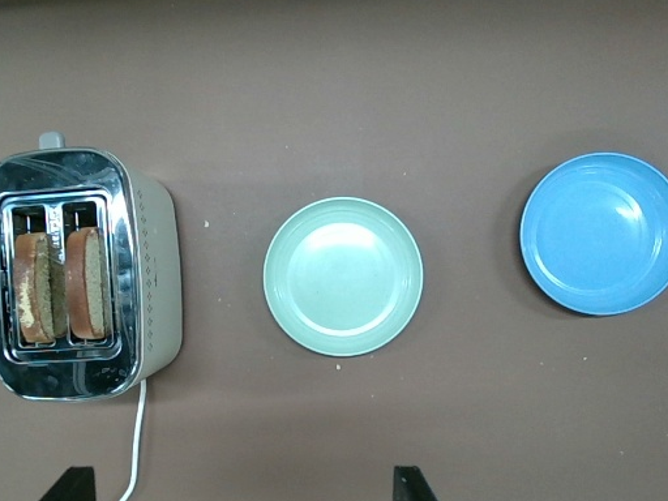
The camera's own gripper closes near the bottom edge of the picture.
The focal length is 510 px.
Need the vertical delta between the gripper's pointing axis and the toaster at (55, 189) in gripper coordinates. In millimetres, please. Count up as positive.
127

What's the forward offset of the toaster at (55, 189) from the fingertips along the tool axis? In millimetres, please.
334

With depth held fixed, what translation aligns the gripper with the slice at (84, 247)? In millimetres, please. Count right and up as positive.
(-166, 72)

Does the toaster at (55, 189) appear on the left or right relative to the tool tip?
left

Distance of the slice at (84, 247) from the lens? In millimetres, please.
456

